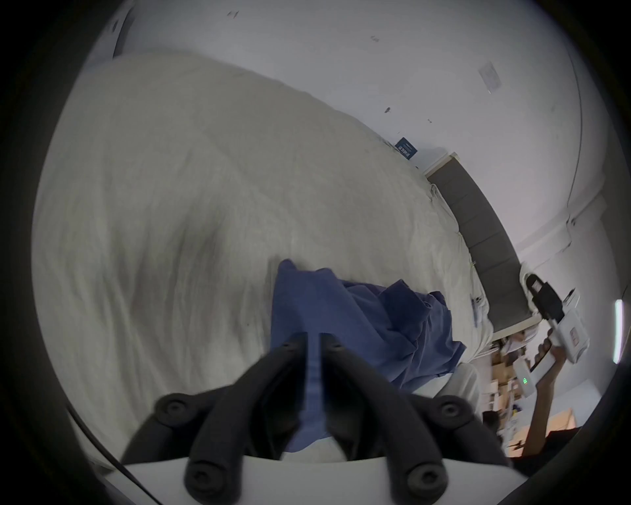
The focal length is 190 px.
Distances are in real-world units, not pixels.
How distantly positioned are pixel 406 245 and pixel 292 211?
0.297 meters

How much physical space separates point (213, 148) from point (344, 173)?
27.2cm

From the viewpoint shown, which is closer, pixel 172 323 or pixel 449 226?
pixel 172 323

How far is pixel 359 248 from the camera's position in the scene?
0.963 feet

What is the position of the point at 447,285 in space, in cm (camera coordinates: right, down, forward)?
(42.3, 10.5, 49.8)

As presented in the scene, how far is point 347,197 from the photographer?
34.3cm

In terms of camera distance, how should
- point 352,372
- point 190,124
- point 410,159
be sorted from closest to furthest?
point 352,372 → point 190,124 → point 410,159

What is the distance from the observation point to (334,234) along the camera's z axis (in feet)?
0.892

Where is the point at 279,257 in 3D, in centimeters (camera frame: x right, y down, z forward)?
(-4.0, 0.5, 20.2)

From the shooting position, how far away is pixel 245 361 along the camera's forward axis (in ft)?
0.444

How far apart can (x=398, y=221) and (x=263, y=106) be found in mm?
450

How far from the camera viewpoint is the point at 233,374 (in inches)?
4.87

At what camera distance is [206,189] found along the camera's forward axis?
181 mm

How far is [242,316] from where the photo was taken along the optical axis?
0.501 ft

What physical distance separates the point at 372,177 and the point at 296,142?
237 millimetres

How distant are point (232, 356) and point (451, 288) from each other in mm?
650

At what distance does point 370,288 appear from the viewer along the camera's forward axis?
25.2cm

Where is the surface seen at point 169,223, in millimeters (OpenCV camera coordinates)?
(-142, -29, 142)

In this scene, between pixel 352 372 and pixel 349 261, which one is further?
pixel 349 261

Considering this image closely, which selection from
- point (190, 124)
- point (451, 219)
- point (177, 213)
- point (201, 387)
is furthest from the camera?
point (451, 219)

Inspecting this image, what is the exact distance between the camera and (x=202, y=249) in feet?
0.508

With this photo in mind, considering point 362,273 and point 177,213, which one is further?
point 362,273

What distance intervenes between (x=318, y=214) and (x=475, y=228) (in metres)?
1.068
